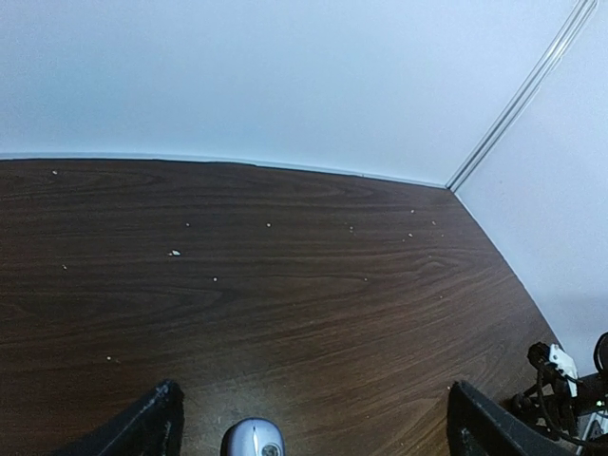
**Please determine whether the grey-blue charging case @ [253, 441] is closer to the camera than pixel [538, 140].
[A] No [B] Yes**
[B] Yes

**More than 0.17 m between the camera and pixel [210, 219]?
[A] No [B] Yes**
[B] Yes

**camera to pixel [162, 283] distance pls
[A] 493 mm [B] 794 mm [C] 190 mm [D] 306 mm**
[D] 306 mm

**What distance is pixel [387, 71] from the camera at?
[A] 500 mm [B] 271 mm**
[A] 500 mm

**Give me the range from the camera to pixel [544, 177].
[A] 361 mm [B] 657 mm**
[B] 657 mm

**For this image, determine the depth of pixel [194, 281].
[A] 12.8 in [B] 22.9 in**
[A] 12.8 in

